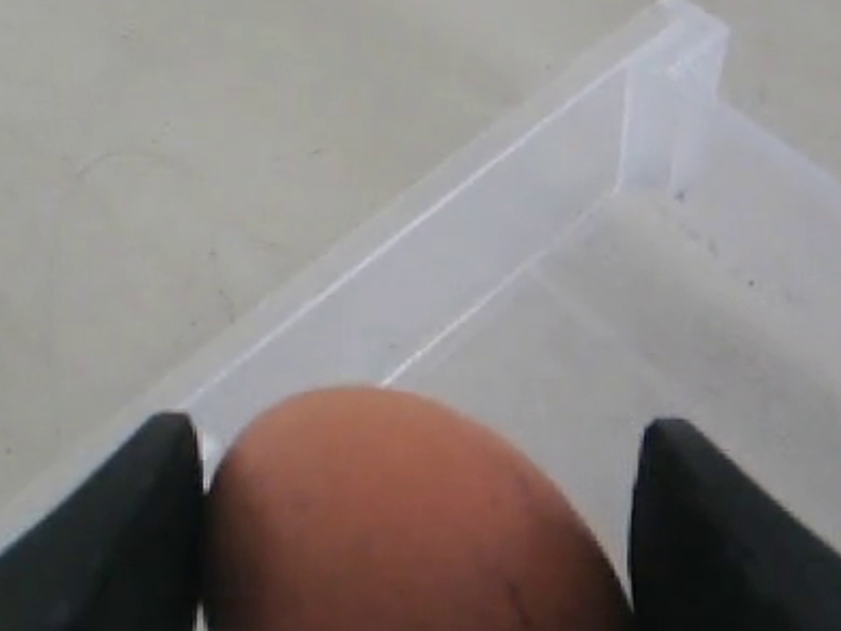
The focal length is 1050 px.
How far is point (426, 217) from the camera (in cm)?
29.9
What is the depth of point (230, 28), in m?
0.385
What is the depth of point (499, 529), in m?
0.100
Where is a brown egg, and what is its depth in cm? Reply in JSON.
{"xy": [414, 606], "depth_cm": 9.5}
